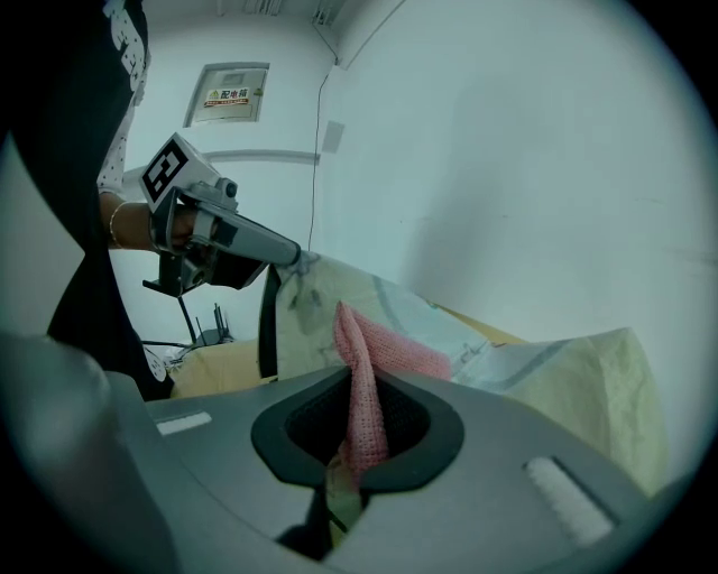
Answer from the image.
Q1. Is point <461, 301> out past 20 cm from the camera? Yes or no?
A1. yes

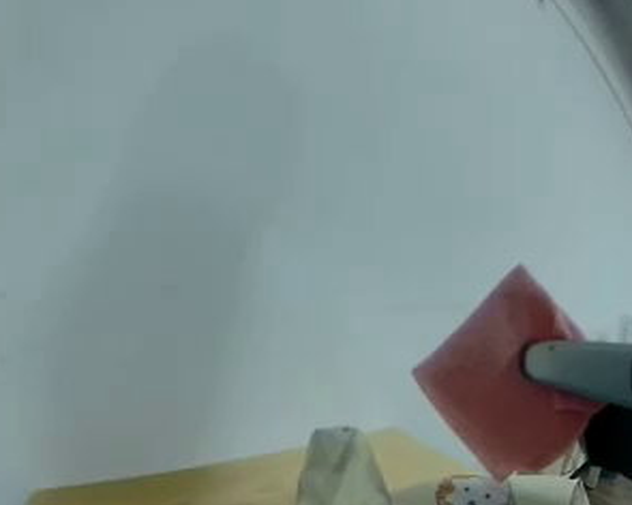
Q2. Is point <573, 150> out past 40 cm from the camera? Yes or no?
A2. yes

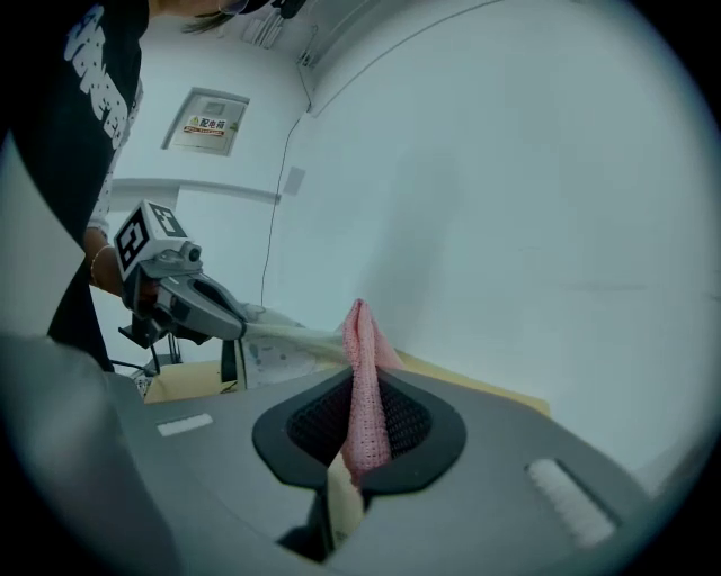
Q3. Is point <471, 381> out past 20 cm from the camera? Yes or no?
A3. yes

